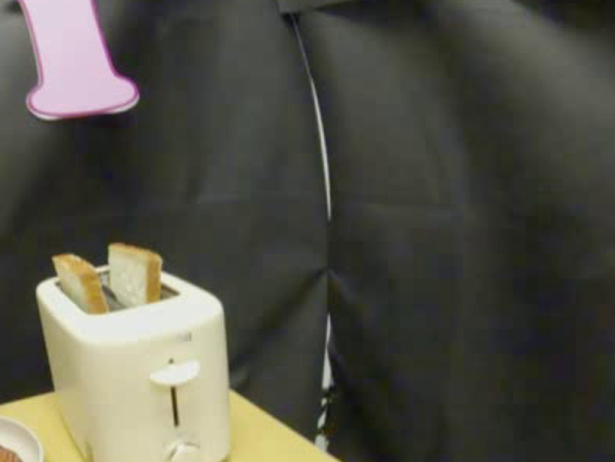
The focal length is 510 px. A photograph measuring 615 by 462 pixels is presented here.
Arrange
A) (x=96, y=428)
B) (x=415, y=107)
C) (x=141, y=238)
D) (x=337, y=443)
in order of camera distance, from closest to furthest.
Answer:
(x=96, y=428), (x=141, y=238), (x=415, y=107), (x=337, y=443)

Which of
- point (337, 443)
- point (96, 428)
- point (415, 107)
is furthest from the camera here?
point (337, 443)

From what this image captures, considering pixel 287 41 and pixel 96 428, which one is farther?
pixel 287 41

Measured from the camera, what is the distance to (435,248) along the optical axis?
85.0 cm

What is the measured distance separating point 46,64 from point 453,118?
24.68 inches

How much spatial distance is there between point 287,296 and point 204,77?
17.78 inches

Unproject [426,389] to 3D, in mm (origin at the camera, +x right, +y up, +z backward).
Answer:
(233, -292, -862)

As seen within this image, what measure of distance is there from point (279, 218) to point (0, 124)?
49.2 centimetres

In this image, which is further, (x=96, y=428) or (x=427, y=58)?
(x=427, y=58)

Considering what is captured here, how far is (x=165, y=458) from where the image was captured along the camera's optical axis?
331 millimetres

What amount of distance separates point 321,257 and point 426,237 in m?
0.22

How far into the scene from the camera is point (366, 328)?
3.076ft

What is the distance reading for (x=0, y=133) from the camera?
0.57 m

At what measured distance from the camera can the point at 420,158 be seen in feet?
2.80

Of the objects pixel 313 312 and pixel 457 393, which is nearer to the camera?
pixel 457 393

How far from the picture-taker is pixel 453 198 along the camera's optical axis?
0.82m

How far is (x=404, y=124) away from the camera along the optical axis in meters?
0.86

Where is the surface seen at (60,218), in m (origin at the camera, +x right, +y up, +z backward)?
(-0.329, 0.027, -0.627)

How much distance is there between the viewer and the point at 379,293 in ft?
3.03

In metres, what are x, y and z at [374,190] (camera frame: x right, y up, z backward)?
(0.127, 0.086, -0.915)

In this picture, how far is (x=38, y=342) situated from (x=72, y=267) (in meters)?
0.30

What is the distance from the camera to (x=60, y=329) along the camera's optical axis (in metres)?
0.34

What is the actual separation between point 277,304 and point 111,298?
0.51 metres
